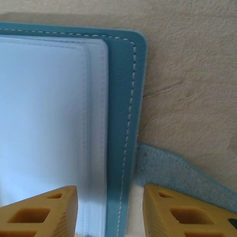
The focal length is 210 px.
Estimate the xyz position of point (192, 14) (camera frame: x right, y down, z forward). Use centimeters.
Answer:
(2.2, -3.1, 6.3)

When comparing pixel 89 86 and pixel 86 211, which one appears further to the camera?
pixel 86 211

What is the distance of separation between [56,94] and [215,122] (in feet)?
0.196

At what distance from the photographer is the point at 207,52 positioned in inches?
2.61

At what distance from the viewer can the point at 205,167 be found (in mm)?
82

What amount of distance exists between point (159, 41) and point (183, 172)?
4.9 cm

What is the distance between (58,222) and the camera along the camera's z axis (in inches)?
2.46

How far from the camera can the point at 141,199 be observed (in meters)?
0.098

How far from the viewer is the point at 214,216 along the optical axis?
0.066 metres

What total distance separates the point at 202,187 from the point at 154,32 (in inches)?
2.32

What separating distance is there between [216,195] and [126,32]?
2.60 inches

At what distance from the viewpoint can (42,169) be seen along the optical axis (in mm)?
99

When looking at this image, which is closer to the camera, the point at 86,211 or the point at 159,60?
the point at 159,60

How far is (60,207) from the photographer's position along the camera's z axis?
0.230 ft

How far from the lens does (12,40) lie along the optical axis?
78mm

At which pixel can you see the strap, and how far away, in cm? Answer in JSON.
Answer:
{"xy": [190, 179], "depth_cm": 8.2}

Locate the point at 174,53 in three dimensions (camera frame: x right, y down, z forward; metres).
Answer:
(0.018, -0.021, 0.069)
